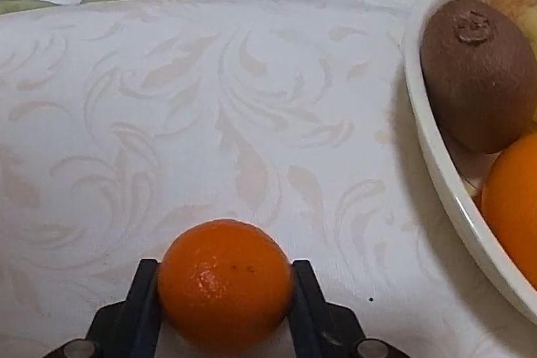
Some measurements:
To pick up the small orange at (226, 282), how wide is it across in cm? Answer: Approx. 3.6 cm.
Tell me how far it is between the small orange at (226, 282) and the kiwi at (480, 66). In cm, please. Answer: Approx. 10.0 cm.
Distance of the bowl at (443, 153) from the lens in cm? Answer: Approx. 11.3 cm.
